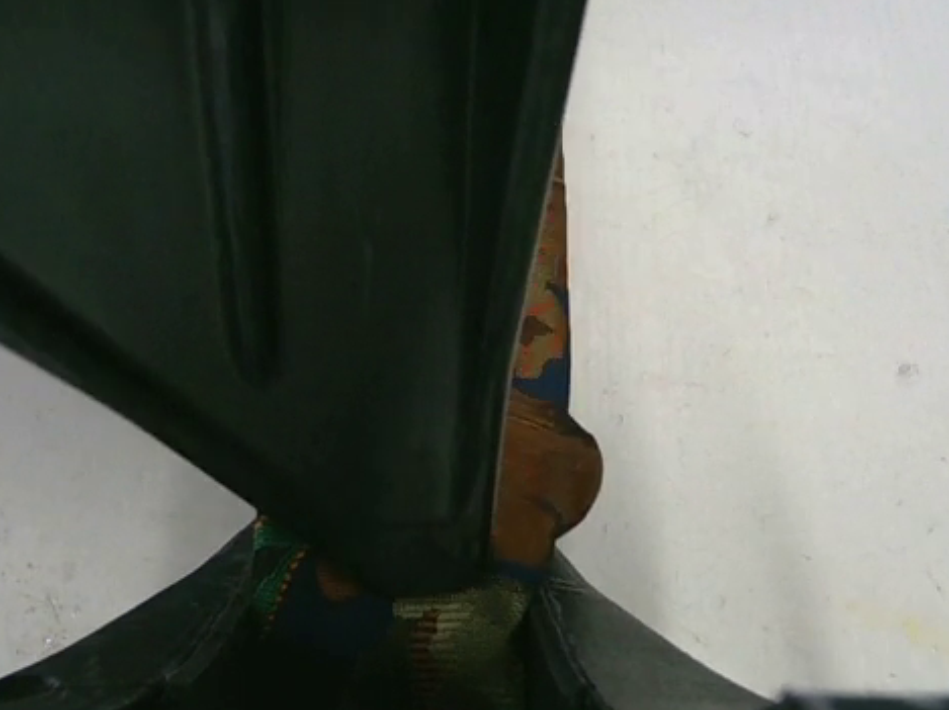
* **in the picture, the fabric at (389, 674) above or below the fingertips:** Below.
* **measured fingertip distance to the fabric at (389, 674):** 0.047 meters.
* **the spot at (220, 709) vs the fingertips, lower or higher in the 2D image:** Lower.
